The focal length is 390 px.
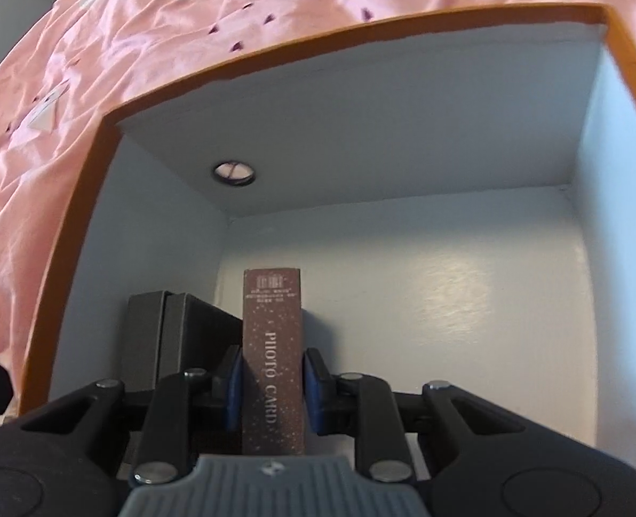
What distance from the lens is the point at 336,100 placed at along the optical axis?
0.155 m

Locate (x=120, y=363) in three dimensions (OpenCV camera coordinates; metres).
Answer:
(-0.088, 0.048, 0.161)

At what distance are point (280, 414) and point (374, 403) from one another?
0.183ft

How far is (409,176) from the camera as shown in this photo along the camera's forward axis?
20.1 centimetres

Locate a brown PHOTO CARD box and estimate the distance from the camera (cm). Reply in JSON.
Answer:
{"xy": [272, 329], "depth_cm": 14.4}

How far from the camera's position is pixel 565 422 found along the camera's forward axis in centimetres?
14.9

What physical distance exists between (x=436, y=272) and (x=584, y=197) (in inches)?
3.47

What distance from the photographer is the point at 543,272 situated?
17.9 centimetres

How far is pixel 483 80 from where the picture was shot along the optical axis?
5.29 inches

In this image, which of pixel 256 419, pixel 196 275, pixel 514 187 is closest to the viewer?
pixel 256 419

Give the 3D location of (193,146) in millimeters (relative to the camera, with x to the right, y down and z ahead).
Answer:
(-61, -56, 187)

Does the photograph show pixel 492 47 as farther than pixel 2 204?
No

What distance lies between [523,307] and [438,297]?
4.4 cm

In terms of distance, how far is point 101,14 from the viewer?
1.487 feet

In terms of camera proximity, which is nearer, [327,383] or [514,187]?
[327,383]

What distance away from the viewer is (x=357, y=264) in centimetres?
21.6

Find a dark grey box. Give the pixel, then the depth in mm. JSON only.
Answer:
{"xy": [168, 340], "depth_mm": 157}

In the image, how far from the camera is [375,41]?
12.5 centimetres

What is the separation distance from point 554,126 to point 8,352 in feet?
1.355
